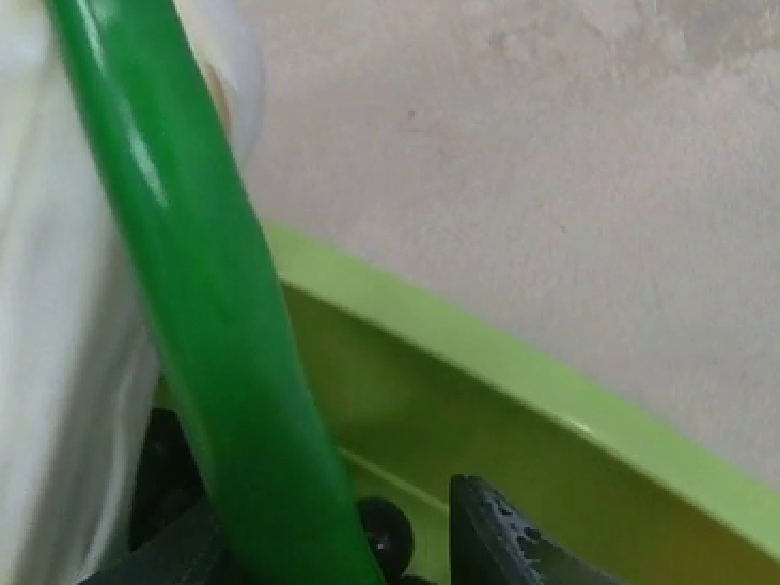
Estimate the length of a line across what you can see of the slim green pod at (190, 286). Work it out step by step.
True size ≈ 1.3 cm
Edges: (146, 303), (270, 257)
Size in pixels = √((270 − 146)² + (303 − 257)²) = 132 px
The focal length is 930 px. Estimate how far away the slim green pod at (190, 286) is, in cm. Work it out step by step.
Distance from the camera = focal length × true size ÷ size in pixels = 930 × 1.3 ÷ 132 = 9.2 cm
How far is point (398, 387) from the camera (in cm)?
15.5
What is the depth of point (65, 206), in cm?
9.8
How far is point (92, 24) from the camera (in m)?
0.090
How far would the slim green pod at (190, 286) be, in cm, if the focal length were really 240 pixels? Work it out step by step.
Distance from the camera = focal length × true size ÷ size in pixels = 240 × 1.3 ÷ 132 = 2.4 cm
